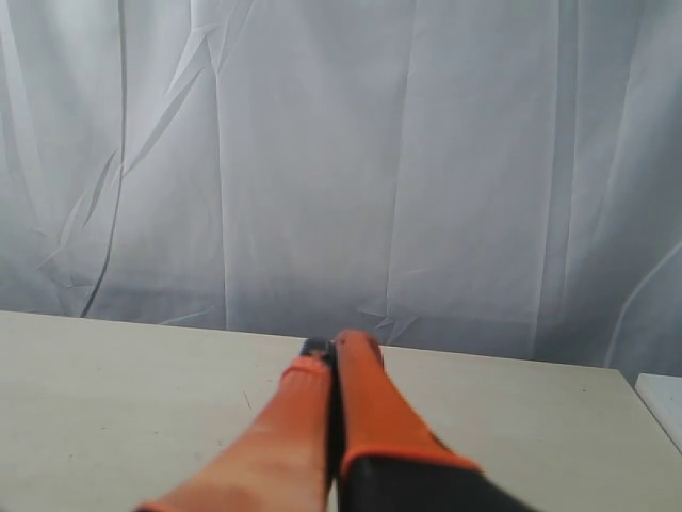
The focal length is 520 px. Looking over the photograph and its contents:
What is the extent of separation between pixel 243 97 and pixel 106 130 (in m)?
0.202

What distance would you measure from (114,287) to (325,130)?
1.370 ft

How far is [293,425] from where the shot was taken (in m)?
0.079

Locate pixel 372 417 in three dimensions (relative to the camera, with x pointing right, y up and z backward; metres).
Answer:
(0.005, -0.029, -0.082)

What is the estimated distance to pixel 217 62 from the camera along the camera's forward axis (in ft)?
2.265

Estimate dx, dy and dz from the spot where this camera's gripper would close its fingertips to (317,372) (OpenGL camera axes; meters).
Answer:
(-0.004, 0.006, 0.024)

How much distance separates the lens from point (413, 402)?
63.5 cm

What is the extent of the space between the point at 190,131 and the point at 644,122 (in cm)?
59.5

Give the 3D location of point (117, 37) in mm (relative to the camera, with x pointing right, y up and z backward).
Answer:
(-289, 256, -690)

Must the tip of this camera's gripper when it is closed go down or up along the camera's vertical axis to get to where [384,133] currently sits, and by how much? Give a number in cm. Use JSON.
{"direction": "up", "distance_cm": 16.7}

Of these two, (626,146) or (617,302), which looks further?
(617,302)

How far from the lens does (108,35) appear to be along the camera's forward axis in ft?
2.264

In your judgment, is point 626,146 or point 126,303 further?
point 126,303

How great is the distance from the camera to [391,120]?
0.700m

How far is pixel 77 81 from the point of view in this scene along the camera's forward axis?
71.5cm

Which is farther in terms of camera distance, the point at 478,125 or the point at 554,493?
the point at 478,125

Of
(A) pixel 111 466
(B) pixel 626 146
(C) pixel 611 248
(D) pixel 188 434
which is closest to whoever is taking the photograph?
(A) pixel 111 466

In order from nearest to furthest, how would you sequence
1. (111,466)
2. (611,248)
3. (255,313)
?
(111,466) < (611,248) < (255,313)

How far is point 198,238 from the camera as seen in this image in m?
0.785

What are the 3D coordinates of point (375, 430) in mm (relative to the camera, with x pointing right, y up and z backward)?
(5, -29, -79)

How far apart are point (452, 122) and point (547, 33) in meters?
0.150

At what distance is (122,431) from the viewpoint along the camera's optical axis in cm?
55.7

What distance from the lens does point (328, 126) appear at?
2.328ft

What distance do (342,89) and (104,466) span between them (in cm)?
50.7

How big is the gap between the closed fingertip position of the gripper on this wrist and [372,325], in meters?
0.709

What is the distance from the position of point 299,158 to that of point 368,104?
0.392 ft

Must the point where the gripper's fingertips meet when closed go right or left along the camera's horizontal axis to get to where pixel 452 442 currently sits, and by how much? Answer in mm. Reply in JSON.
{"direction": "right", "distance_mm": 124}
